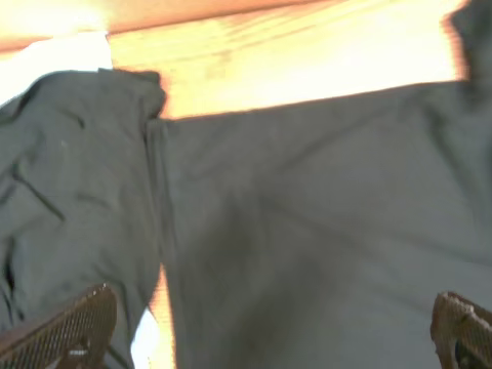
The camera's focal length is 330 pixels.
Query: whats the distance to the black fabric at (x=59, y=235) from the gripper fingers
I need it in centimetres.
Result: around 37.2 cm
